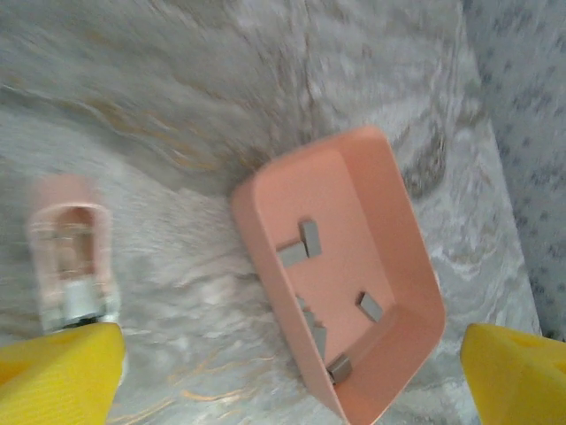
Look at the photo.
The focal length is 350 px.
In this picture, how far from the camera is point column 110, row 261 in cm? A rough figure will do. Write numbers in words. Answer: eighteen centimetres
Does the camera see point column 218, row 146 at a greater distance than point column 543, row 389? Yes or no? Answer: yes
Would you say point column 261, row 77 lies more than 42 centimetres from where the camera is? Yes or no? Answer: no
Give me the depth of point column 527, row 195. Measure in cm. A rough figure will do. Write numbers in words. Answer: fifty-three centimetres
